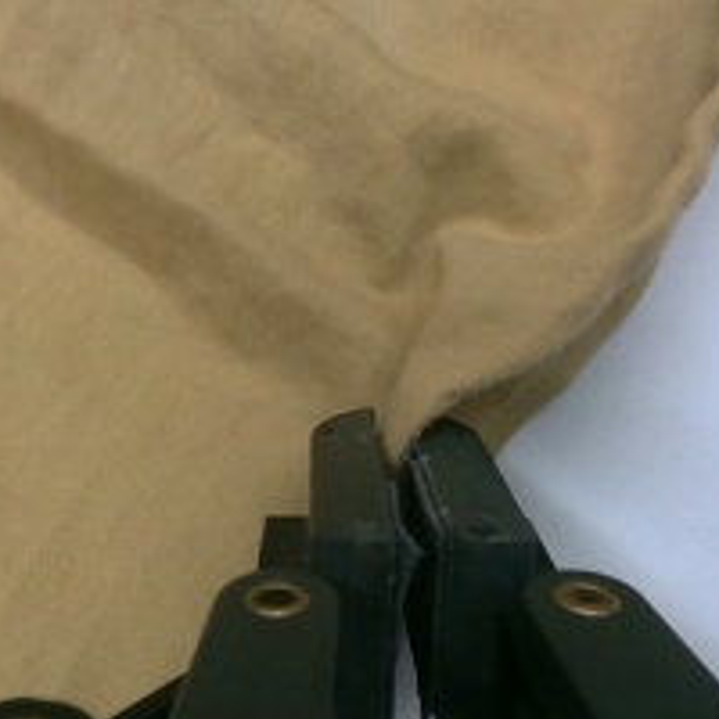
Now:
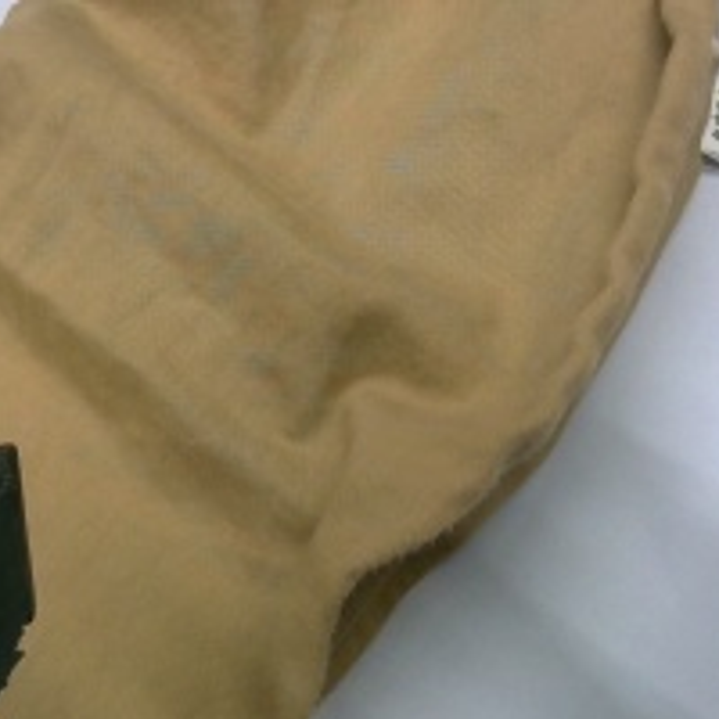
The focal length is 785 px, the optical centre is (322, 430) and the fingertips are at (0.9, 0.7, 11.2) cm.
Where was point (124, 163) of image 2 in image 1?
out of view
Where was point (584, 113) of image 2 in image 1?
out of view
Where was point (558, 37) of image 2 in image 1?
out of view
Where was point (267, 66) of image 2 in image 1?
out of view
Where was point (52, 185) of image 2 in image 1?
[69, 7]
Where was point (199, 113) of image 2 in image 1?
out of view
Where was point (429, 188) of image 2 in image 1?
[497, 8]
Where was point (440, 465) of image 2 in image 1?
[546, 283]
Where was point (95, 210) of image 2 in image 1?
[126, 35]
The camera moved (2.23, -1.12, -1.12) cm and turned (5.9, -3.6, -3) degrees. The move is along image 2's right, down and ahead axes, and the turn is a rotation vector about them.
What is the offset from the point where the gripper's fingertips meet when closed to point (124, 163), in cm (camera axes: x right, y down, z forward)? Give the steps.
Match in image 1: out of view, so can't triangulate
Depth ≈ 15.8 cm
Right of the camera = (x − centre x) × depth / focal length = (124 − 322) × 15.8 / 785 = -4.0 cm
Down from the camera = (y − centre y) × depth / focal length = (163 − 430) × 15.8 / 785 = -5.4 cm
From the fingertips = (right, down, depth) − fingertips = (-4.0, -5.4, 15.8) − (0.9, 0.7, 11.2) = (-4.9, -6.1, 4.6) cm
Between the fingers? no
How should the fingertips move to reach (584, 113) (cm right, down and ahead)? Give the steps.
Match in image 1: out of view, so can't triangulate
Depth ≈ 15.9 cm
Right of the camera = (x − centre x) × depth / focal length = (584 − 322) × 15.9 / 785 = 5.3 cm
Down from the camera = (y − centre y) × depth / focal length = (113 − 430) × 15.9 / 785 = -6.4 cm
From the fingertips = (right, down, depth) − fingertips = (5.3, -6.4, 15.9) − (0.9, 0.7, 11.2) = (4.4, -7.1, 4.7) cm
Between the fingers? no
